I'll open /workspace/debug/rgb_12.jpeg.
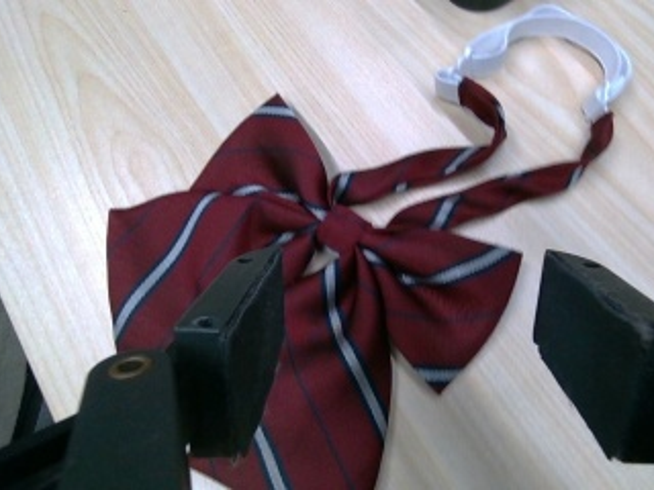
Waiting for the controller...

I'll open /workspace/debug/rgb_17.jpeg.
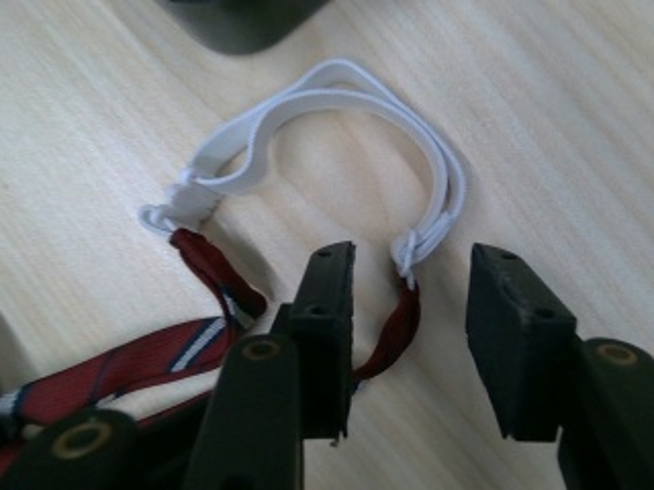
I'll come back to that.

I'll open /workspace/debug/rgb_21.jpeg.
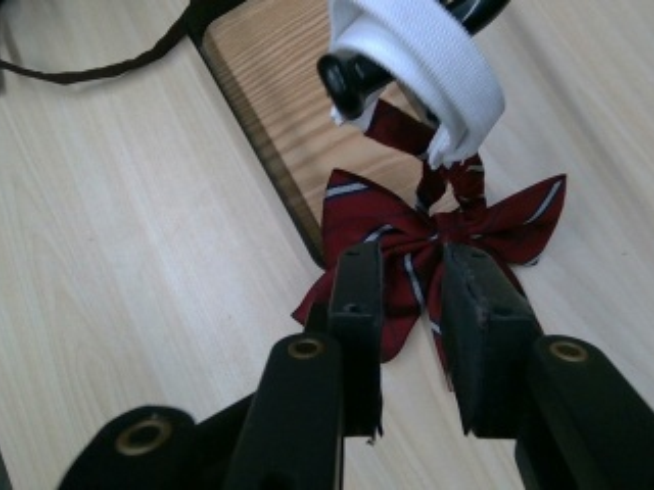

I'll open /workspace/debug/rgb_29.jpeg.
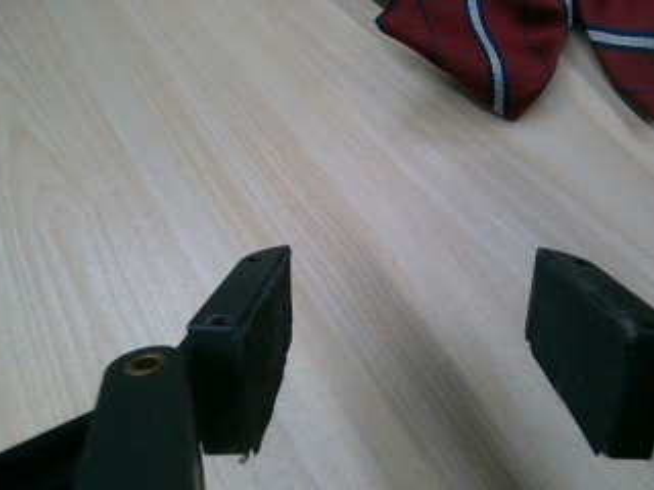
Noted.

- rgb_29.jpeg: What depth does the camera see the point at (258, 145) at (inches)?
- About 7.0 inches.
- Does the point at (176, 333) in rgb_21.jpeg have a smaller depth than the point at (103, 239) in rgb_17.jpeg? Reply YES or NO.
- NO.
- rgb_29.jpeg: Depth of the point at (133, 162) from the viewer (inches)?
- About 7.3 inches.
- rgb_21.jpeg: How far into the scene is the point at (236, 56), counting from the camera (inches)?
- About 11.8 inches.
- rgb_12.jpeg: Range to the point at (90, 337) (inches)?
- About 6.9 inches.
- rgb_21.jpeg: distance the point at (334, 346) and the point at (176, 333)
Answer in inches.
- About 9.2 inches.
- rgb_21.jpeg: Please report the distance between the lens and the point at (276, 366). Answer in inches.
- About 2.7 inches.
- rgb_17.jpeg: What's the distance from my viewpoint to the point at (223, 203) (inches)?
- About 5.0 inches.
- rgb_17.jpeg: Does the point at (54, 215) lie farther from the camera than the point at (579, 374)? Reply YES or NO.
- YES.
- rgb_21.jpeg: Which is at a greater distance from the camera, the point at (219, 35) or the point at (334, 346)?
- The point at (219, 35).
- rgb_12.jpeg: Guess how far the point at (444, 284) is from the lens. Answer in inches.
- About 6.1 inches.
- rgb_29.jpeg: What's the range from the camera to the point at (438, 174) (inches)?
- About 6.1 inches.
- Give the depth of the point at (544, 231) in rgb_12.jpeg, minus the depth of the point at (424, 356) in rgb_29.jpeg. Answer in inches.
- 1.3 inches.
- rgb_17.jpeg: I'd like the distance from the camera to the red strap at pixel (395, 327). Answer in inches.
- About 4.6 inches.
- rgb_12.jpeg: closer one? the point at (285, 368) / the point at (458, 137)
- The point at (285, 368).
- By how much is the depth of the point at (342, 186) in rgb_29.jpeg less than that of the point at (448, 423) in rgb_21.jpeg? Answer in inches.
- 3.5 inches.
